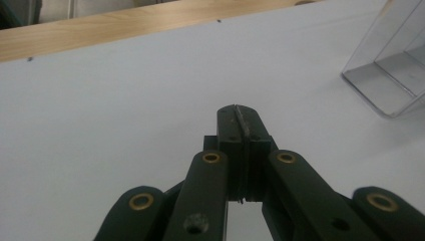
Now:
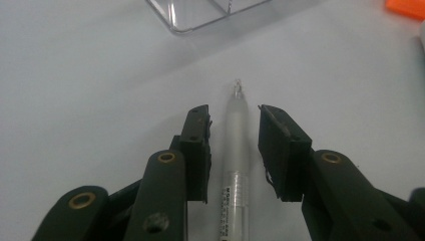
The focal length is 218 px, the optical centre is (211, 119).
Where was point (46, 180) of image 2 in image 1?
out of view
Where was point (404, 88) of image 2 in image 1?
out of view
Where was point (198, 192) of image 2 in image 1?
on the gripper
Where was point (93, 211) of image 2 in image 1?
on the gripper
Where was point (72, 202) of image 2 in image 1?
on the gripper
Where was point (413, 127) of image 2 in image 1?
out of view
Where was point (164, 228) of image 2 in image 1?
on the gripper
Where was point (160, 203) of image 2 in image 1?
on the gripper
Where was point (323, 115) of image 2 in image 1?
out of view
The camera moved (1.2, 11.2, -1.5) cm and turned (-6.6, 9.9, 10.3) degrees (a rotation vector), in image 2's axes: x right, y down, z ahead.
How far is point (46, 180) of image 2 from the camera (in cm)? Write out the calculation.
Match in image 1: out of view, so can't triangulate
Depth ≈ 9.8 cm
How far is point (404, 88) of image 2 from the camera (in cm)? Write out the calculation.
Match in image 1: out of view, so can't triangulate
Depth ≈ 13.8 cm
